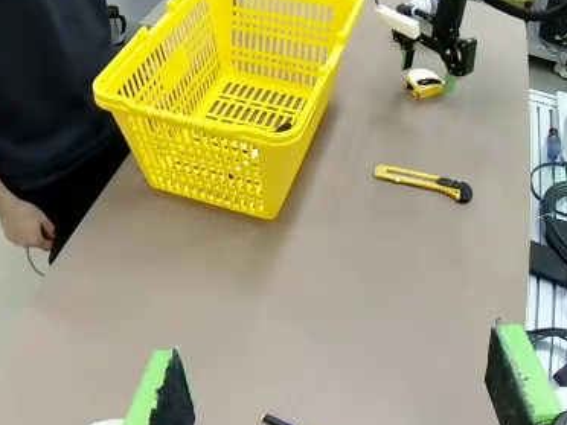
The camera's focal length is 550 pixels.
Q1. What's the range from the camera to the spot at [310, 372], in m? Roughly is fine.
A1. 0.60m

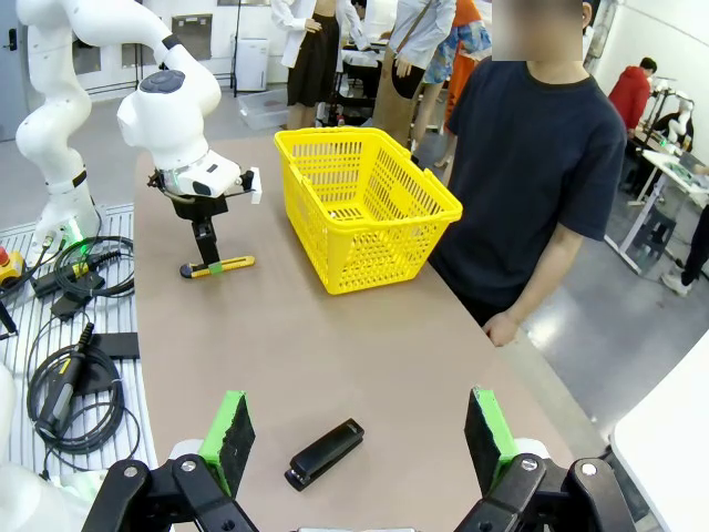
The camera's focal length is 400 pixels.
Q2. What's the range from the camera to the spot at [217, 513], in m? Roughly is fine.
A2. 0.08m

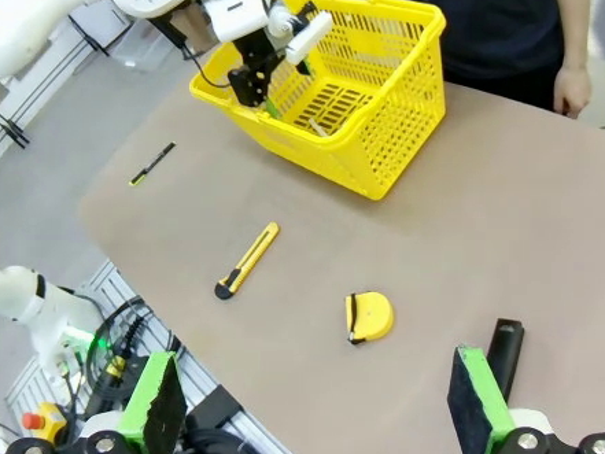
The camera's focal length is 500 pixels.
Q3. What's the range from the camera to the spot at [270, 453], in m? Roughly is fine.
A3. 0.75m

